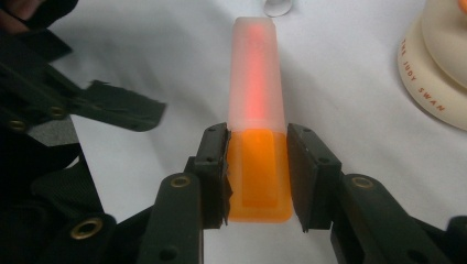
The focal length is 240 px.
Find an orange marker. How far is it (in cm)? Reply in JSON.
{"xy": [257, 154], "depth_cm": 8.1}
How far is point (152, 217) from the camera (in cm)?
5.5
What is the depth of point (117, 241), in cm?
5.8
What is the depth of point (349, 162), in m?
0.16
